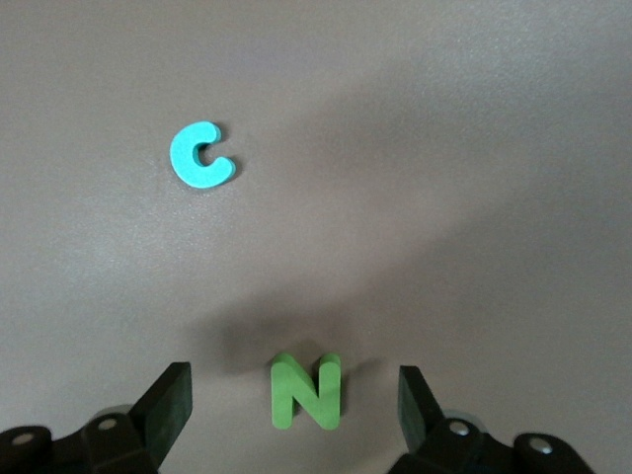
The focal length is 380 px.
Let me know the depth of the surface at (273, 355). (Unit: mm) Estimated at 167 millimeters.
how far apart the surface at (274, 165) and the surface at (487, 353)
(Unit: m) It's about 0.121 meters.
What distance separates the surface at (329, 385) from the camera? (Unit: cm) Roughly 16.0 centimeters.
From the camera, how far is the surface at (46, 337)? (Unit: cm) It's about 16.7 centimeters away.
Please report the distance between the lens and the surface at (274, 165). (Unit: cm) That's 15.3 centimeters.
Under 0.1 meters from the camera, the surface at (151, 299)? nope
